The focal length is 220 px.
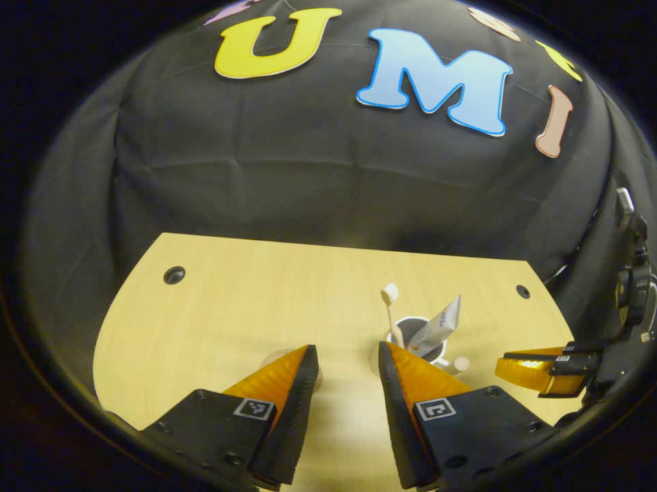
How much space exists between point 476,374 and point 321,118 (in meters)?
0.67

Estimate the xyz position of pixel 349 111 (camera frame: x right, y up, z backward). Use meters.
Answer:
(0.042, 0.358, -0.418)

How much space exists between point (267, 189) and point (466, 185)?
546 millimetres

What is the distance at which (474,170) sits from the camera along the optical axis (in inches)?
17.88

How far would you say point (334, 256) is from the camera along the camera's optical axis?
0.49 metres

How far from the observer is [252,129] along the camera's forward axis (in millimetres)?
450

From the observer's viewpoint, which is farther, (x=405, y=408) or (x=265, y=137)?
(x=265, y=137)

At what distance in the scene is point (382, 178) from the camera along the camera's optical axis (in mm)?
518

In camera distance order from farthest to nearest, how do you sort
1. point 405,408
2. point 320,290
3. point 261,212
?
point 261,212
point 320,290
point 405,408

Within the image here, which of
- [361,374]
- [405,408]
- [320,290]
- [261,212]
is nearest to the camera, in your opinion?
[405,408]

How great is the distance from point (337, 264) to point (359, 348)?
0.698 feet

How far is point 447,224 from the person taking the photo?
1.890 ft

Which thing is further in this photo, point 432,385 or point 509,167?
point 509,167

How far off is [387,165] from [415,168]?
7.4cm

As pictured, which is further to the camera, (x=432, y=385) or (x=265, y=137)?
(x=265, y=137)

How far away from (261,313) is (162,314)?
214 millimetres

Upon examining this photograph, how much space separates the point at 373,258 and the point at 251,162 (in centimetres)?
41.5

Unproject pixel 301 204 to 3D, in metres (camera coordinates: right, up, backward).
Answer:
(-0.075, 0.129, -0.591)

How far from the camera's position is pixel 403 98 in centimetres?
37.8

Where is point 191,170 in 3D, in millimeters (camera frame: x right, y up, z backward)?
(-409, 253, -519)

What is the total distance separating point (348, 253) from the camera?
49.6 centimetres

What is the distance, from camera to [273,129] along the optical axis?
454mm

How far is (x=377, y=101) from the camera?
39.3cm
